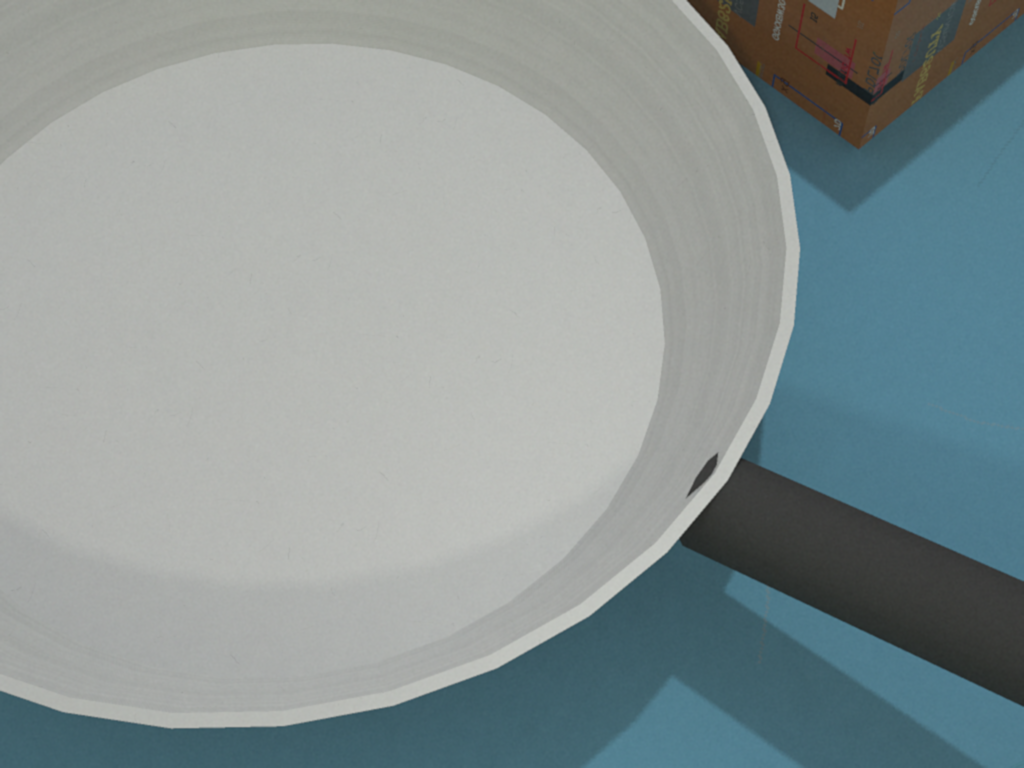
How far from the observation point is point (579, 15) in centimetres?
43.5

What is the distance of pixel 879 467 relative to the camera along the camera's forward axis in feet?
1.30

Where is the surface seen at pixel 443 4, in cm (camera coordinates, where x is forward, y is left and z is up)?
(45.2, 1.8, 10.2)

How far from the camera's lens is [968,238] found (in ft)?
1.42

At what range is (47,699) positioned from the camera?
1.046 feet

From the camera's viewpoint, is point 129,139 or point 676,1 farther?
point 129,139

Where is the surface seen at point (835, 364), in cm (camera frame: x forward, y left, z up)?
(41.2, -7.9, 0.5)

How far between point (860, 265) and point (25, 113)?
0.22 metres

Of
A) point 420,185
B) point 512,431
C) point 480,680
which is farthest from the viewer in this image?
point 420,185

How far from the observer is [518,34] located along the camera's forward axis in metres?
0.45

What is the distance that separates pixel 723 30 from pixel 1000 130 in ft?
0.26

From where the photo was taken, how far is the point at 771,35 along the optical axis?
0.45m

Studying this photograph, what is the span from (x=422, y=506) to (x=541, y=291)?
66mm

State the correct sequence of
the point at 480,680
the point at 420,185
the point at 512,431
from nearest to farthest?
the point at 480,680 → the point at 512,431 → the point at 420,185

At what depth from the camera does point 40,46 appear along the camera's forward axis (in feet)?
1.45

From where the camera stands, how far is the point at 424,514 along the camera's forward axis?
1.266 feet

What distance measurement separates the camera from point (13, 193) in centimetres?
43.6

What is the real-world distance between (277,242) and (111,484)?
7.7 cm

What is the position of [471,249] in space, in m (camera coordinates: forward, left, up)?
(0.426, 0.010, 0.034)

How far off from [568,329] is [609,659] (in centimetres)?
8.5

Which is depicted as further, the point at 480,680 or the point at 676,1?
the point at 676,1

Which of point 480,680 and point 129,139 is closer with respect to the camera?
point 480,680

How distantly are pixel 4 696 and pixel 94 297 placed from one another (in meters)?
0.10
